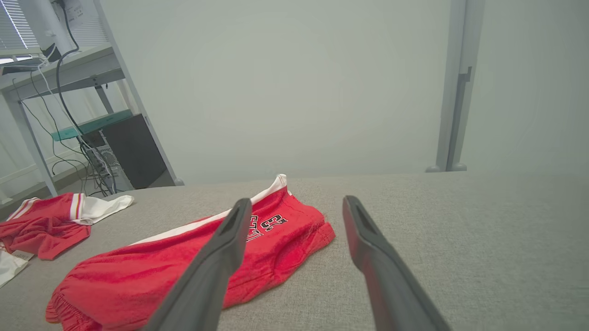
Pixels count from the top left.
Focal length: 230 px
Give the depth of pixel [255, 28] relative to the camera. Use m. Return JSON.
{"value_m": 0.592}
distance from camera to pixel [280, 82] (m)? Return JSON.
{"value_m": 0.647}
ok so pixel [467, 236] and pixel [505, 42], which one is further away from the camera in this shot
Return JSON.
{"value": "pixel [505, 42]"}
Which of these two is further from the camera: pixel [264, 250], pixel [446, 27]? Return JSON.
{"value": "pixel [446, 27]"}
